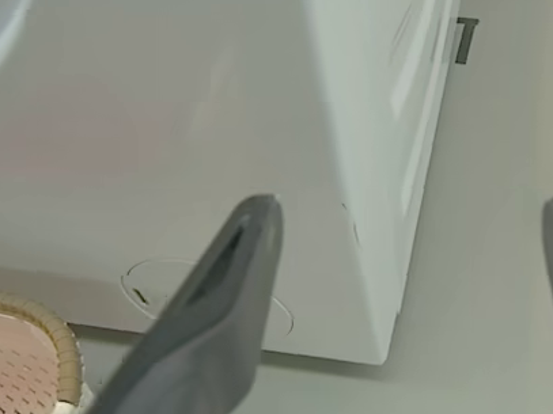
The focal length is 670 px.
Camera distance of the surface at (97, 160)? 324 mm
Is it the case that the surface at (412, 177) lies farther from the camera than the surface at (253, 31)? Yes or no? Yes
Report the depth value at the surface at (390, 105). 348 mm
